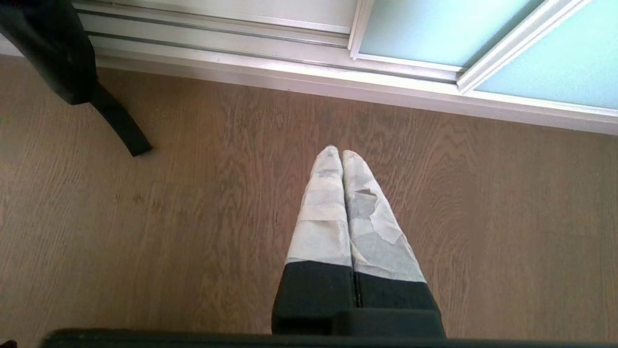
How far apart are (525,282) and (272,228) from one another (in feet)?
1.710

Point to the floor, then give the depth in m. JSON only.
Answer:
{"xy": [203, 203], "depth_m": 0.604}

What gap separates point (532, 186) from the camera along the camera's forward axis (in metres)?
0.634

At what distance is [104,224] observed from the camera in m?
0.594

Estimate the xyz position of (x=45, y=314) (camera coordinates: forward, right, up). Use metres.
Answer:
(0.570, -0.491, -0.256)

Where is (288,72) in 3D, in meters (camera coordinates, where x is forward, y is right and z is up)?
(0.572, -0.040, 0.190)

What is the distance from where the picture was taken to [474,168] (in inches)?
24.74

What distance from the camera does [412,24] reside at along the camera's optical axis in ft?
1.468

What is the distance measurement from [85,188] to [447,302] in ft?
2.440

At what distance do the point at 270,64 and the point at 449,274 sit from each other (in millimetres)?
533

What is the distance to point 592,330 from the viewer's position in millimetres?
617

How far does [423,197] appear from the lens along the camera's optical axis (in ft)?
2.035

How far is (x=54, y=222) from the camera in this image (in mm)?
591

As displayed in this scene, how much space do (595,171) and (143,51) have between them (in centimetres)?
93.4

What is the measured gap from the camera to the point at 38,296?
22.59 inches
